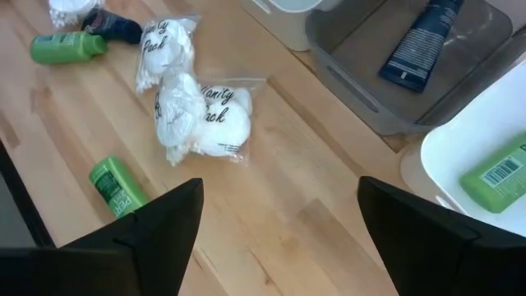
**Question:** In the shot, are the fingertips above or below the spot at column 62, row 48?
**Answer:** Below

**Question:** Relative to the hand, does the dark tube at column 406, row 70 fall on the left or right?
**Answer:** Right

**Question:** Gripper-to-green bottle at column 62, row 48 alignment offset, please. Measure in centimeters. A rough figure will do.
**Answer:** 27 centimetres to the left, then 5 centimetres up

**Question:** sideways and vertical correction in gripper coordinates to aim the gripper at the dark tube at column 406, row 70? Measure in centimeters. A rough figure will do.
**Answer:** 14 centimetres to the right, then 3 centimetres up

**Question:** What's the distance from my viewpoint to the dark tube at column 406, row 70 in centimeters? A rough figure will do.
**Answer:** ~27 centimetres

